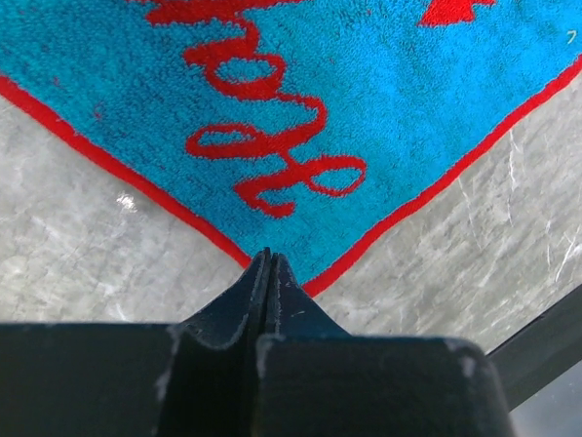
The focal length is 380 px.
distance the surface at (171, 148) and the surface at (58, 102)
0.037 metres.
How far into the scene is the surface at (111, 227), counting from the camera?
0.146 metres.
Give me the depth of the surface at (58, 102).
0.116 metres.
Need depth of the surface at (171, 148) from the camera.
0.136 metres.
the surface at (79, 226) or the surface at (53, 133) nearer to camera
The surface at (53, 133).
